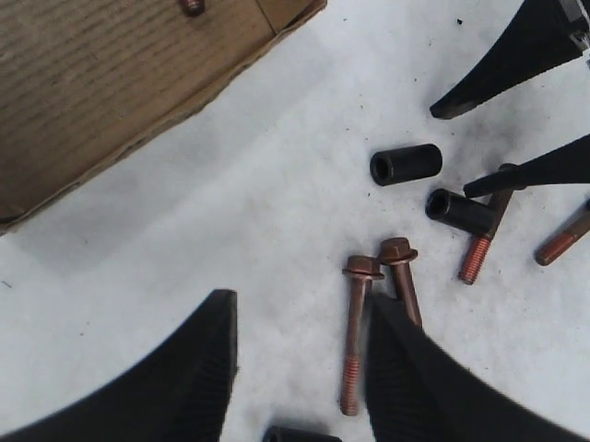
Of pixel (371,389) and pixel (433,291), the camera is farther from pixel (433,291).
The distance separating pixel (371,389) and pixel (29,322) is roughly 12 centimeters.
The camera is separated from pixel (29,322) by 16 centimeters.
